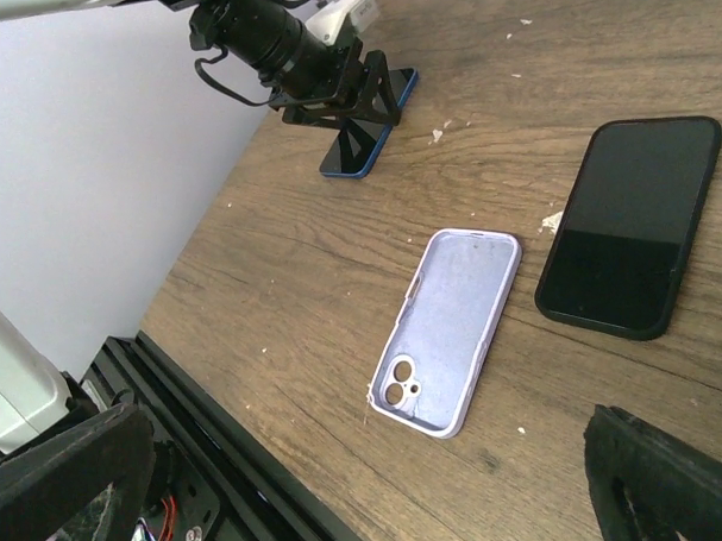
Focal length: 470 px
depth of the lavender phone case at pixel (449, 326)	33.9cm
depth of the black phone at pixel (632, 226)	28.4cm
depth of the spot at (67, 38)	56.6cm
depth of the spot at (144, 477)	9.4cm
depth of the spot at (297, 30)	39.4cm
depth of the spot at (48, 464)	6.8cm
